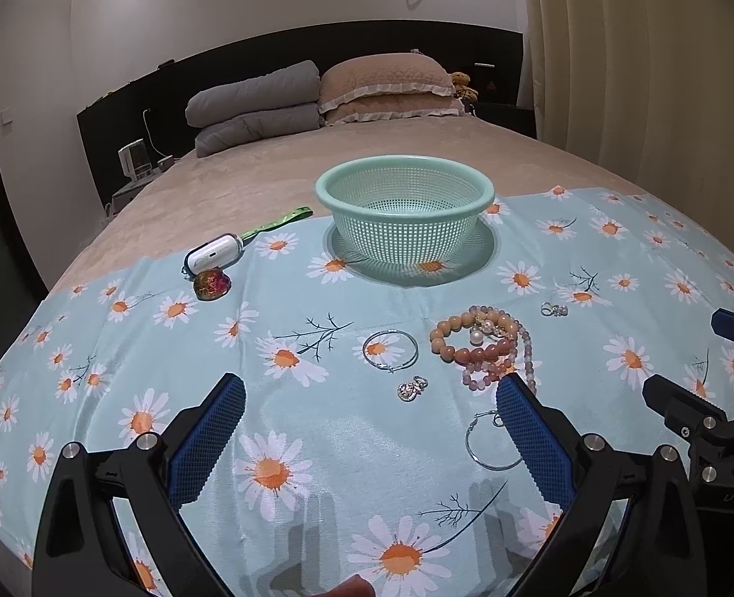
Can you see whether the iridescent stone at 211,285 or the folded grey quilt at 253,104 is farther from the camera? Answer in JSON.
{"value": "folded grey quilt"}

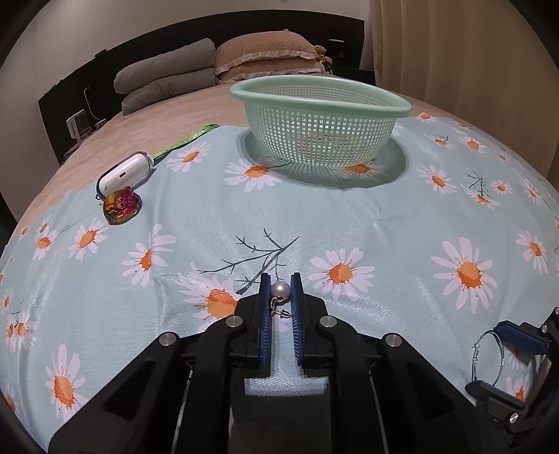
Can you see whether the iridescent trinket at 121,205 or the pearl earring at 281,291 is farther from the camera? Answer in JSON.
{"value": "iridescent trinket"}

